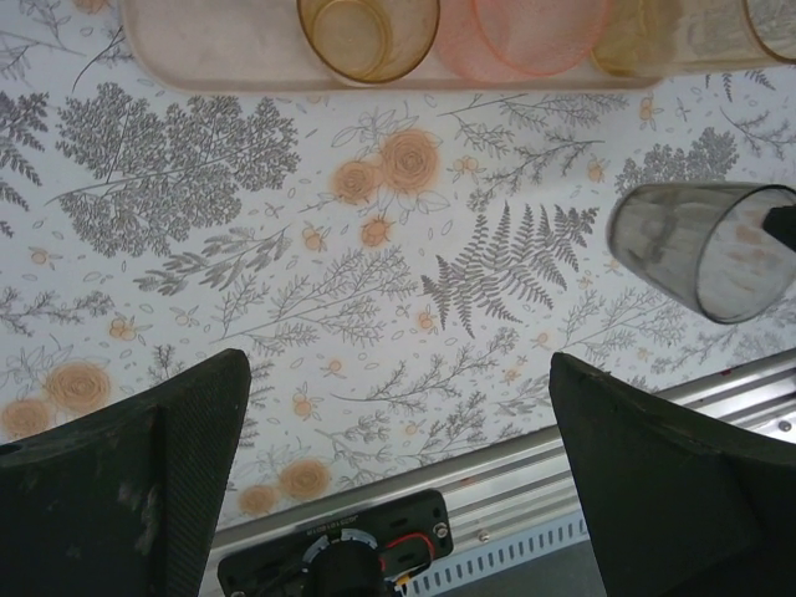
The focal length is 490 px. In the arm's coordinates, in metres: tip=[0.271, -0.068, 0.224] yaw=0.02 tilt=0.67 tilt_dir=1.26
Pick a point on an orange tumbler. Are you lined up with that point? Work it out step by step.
Orange tumbler: pixel (368, 34)
Where the gripper would land if lowered vertically: (328, 255)
Gap right in the image ~ 0.031 m
Gap up in the image ~ 0.146 m
Image right, in the arm's axes = (cos(yaw), sin(yaw)) = (cos(0.02), sin(0.02)) = (1.000, 0.020)
Image up, in the arm's axes = (-sin(yaw), cos(yaw)) = (-0.020, 1.000)
Move = gap right * image right + gap up * image up = 0.031 * (1.000, 0.020) + 0.146 * (-0.020, 1.000) = (0.028, 0.147) m
Target = tip + move = (0.271, -0.068) + (0.028, 0.147) = (0.299, 0.079) m
Distance to move = sqrt(0.028**2 + 0.147**2) = 0.150 m
Lined up (within 0.02 m)? 0.150 >= 0.02, so no
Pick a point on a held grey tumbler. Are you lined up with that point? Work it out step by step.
Held grey tumbler: pixel (702, 250)
Where the gripper would land if lowered vertically: (328, 255)
Gap right in the image ~ 0.169 m
Gap up in the image ~ 0.019 m
Image right, in the arm's axes = (cos(yaw), sin(yaw)) = (cos(0.02), sin(0.02)) = (1.000, 0.020)
Image up, in the arm's axes = (-sin(yaw), cos(yaw)) = (-0.020, 1.000)
Move = gap right * image right + gap up * image up = 0.169 * (1.000, 0.020) + 0.019 * (-0.020, 1.000) = (0.169, 0.022) m
Target = tip + move = (0.271, -0.068) + (0.169, 0.022) = (0.440, -0.046) m
Distance to move = sqrt(0.169**2 + 0.022**2) = 0.170 m
Lined up (within 0.02 m)? 0.170 >= 0.02, so no
